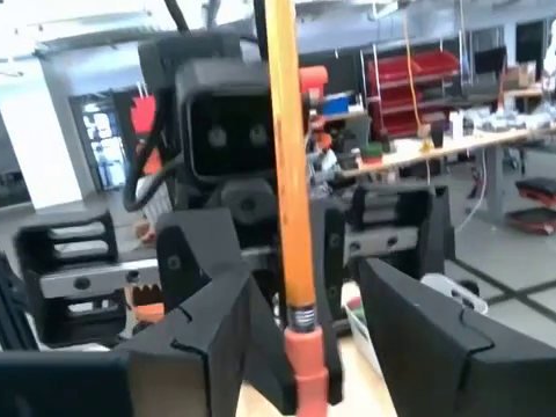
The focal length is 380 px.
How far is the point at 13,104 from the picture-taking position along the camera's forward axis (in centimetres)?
448.1

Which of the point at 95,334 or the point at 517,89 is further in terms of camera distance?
the point at 517,89

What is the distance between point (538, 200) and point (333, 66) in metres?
2.794

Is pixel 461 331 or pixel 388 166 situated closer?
pixel 461 331

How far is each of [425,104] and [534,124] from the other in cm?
165.3

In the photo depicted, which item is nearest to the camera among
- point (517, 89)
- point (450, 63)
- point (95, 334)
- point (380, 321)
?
point (380, 321)

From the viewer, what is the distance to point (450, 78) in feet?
14.422

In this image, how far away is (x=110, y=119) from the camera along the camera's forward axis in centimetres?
469.6

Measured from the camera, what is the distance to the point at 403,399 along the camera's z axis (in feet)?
0.265

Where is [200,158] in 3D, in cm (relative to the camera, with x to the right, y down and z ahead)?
(-3.5, -2.3, 17.0)

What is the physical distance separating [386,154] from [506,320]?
4.076 feet

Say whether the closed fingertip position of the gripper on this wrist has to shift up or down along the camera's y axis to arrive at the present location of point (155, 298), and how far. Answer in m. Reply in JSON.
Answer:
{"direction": "down", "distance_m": 0.023}

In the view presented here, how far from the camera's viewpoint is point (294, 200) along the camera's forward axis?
95 mm

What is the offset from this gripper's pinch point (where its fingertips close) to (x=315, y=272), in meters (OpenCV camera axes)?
(0.005, 0.003, 0.022)

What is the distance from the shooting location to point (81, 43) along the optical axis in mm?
4463

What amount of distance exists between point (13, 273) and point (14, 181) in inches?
199.36

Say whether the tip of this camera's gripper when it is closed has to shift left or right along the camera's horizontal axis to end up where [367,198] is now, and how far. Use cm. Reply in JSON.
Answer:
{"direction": "right", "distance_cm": 3.6}

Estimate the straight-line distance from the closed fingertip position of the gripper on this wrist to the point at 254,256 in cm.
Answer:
6.0

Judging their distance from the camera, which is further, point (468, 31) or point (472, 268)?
point (468, 31)

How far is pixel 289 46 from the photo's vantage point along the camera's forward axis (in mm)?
91

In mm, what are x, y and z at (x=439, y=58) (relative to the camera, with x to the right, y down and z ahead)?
(1871, -1739, 4366)

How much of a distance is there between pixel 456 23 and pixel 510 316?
13.731ft

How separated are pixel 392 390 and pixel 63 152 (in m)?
5.479

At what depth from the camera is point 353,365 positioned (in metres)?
0.617

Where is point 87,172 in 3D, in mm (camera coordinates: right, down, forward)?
(-2495, -476, 4816)

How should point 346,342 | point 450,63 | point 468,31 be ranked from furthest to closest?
point 468,31, point 450,63, point 346,342

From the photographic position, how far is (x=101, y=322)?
16.7 centimetres
